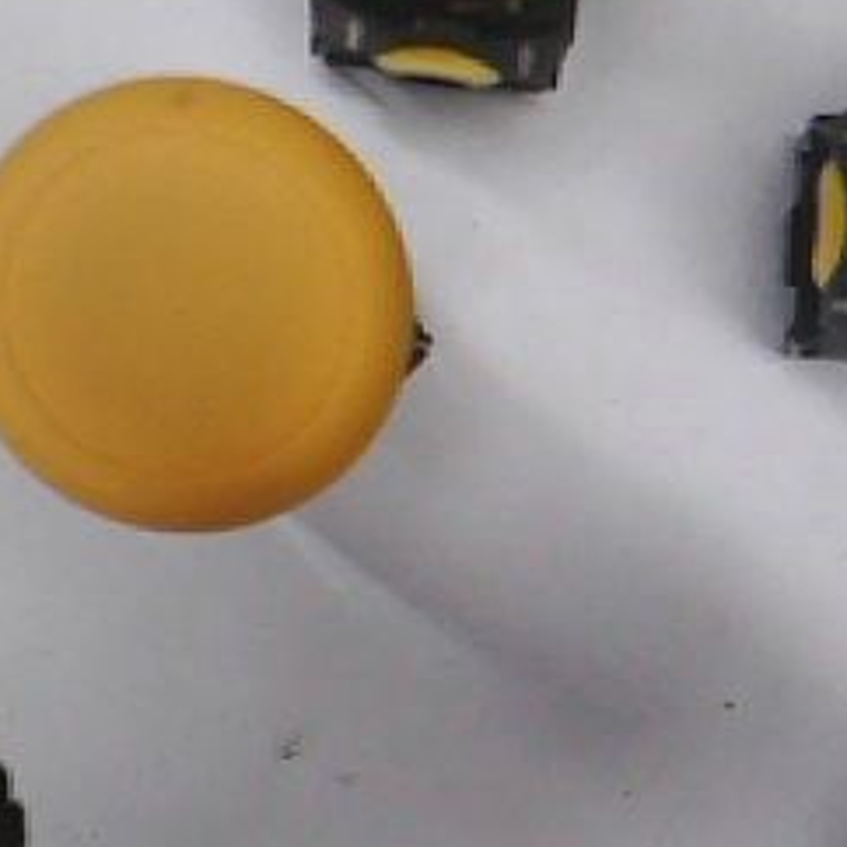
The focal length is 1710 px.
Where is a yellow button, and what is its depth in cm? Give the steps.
Location: (183, 278)
Edge pixels: (22, 141), (349, 468)
Apparent span = √((349 − 22)² + (468 − 141)²) = 462 px
Physical span ≈ 3.8 cm
Distance from the camera = focal length × physical span / apparent span = 1710 × 3.8 / 462 = 14.1 cm
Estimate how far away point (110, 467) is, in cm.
14.4
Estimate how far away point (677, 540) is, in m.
0.23
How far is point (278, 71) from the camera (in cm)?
21.7
